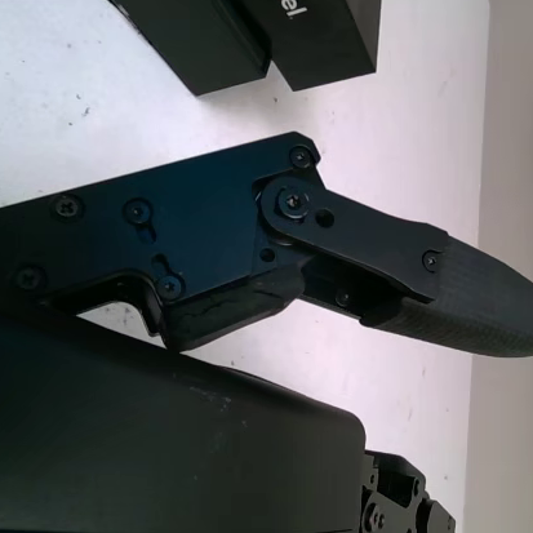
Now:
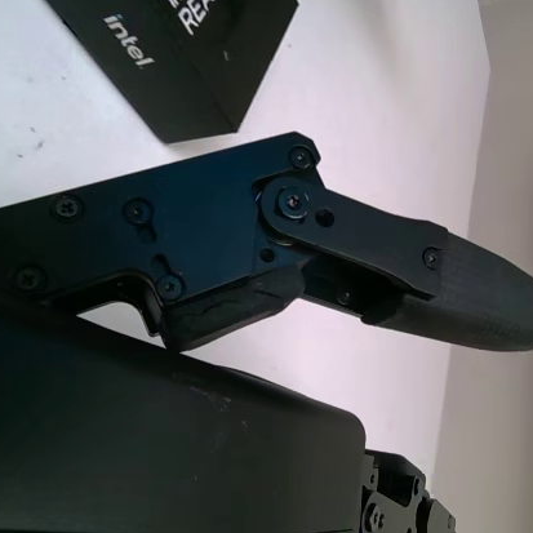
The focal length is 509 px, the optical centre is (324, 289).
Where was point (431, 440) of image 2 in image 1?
[461, 382]
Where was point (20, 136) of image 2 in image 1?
[67, 103]
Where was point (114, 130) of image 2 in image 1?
[150, 93]
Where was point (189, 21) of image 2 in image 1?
out of view
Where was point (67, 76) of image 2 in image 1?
[102, 40]
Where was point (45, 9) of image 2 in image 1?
out of view
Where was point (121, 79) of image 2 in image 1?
[153, 39]
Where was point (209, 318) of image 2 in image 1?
on the gripper
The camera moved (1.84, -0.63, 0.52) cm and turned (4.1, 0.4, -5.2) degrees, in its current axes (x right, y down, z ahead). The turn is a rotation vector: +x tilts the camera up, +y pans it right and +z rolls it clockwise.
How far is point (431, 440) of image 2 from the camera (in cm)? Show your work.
In image 1: (461, 382)
Lens distortion: small
With the camera's turn undone = (461, 382) rotated by (-4.1, -0.4, 5.2) degrees = (449, 432)
Disparity in x = 449 - 431 = 18 px
Pixels from centre = 449 - 324 = 125 px
Depth = (focal length * move right - pixels from centre * move ahead) / disparity = (509 * 1.84 - 125 * 0.52) / 18 = (936.56 - 65) / 18 = 871.56 / 18 = 48.4 cm
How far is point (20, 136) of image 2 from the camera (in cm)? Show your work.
In image 1: (67, 103)
Lens distortion: small
With the camera's turn undone = (67, 103) rotated by (-4.1, -0.4, 5.2) degrees = (85, 121)
Disparity in x = 85 - 20 = 65 px
Pixels from centre = 85 - 324 = -239 px
Depth = (focal length * move right - pixels from centre * move ahead) / disparity = (509 * 1.84 - (-239) * 0.52) / 65 = (936.56 - (-124.28)) / 65 = 1060.84 / 65 = 16.3 cm
